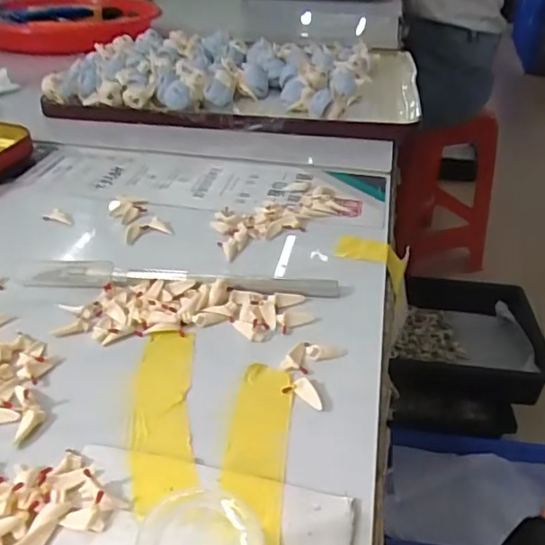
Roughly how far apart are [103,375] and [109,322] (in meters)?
0.031

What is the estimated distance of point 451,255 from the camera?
5.516 ft

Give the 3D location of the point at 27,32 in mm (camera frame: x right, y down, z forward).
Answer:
(-259, -253, 605)

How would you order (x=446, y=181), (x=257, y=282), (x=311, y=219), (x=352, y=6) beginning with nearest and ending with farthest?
(x=257, y=282), (x=311, y=219), (x=352, y=6), (x=446, y=181)

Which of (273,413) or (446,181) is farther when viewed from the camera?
(446,181)

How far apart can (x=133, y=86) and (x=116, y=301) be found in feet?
0.804

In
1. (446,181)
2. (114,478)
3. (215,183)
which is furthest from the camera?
(446,181)

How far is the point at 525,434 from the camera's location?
1076mm

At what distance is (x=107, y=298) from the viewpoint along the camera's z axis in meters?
0.253

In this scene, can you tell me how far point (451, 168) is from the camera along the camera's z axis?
2112 millimetres

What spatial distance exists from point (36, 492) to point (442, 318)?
4.016 ft

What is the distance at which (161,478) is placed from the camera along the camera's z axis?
0.179 meters

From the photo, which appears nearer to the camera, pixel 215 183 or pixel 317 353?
pixel 317 353

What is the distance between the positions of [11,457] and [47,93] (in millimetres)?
344

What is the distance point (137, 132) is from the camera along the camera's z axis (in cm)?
44.5

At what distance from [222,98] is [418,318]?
946 millimetres

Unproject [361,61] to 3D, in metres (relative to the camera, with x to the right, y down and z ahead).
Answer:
(0.080, -0.188, 0.509)

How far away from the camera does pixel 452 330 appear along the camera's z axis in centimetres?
127.2

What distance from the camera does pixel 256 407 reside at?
0.207 metres

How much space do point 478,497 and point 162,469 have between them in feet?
3.173

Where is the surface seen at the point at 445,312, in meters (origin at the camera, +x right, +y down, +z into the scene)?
(0.400, 0.092, 1.322)

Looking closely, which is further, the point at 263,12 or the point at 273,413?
the point at 263,12

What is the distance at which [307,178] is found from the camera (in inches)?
14.64
